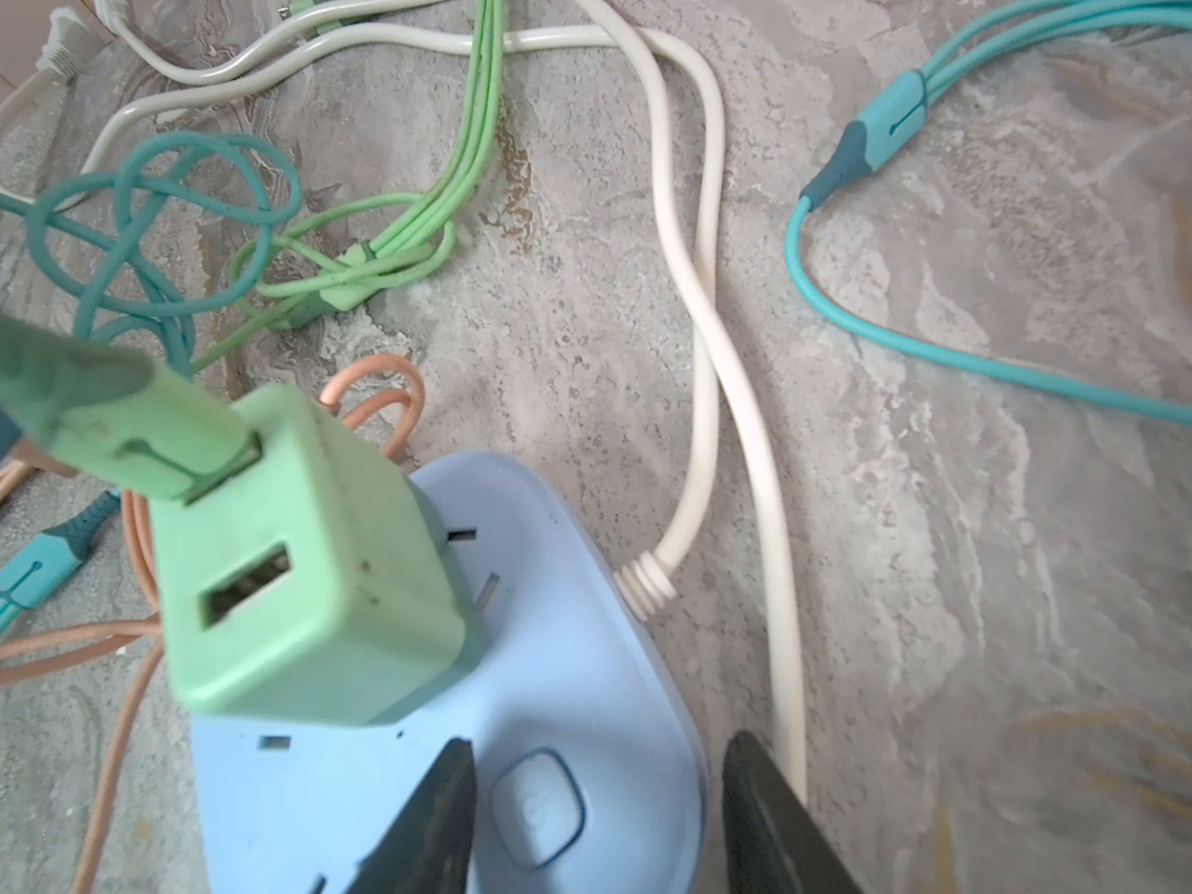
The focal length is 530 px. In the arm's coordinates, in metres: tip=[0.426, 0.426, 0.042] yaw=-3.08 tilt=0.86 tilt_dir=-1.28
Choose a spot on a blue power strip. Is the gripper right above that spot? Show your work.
Blue power strip: pixel (569, 709)
Spot straight below the gripper: (581, 765)
Gap right in the picture ≈ -0.003 m
Gap up in the picture ≈ 0.008 m
Picture right, in the arm's axes = (cos(yaw), sin(yaw)) = (cos(-3.08), sin(-3.08)) = (-0.998, -0.062)
Picture up, in the arm's axes = (-sin(yaw), cos(yaw)) = (0.062, -0.998)
Move = gap right × picture right + gap up × picture up = -0.003 × (-0.998, -0.062) + 0.008 × (0.062, -0.998) = (0.003, -0.008) m
Target = tip + move = (0.426, 0.426) + (0.003, -0.008) = (0.429, 0.418) m
Distance to move = √(0.003² + (-0.008)²) = 0.009 m
Lined up (within 0.02 m)? 0.009 < 0.02, so yes
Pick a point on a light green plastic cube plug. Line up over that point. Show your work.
Light green plastic cube plug: pixel (321, 620)
Spot straight below the gripper: (581, 765)
Gap right in the picture ≈ -0.019 m
Gap up in the picture ≈ 0.019 m
Picture right, in the arm's axes = (cos(yaw), sin(yaw)) = (cos(-3.08), sin(-3.08)) = (-0.998, -0.062)
Picture up, in the arm's axes = (-sin(yaw), cos(yaw)) = (0.062, -0.998)
Move = gap right × picture right + gap up × picture up = -0.019 × (-0.998, -0.062) + 0.019 × (0.062, -0.998) = (0.020, -0.018) m
Target = tip + move = (0.426, 0.426) + (0.020, -0.018) = (0.446, 0.408) m
Distance to move = √(0.020² + (-0.018)²) = 0.027 m
Lined up already (within 0.02 m)? 0.027 ≥ 0.02, so no
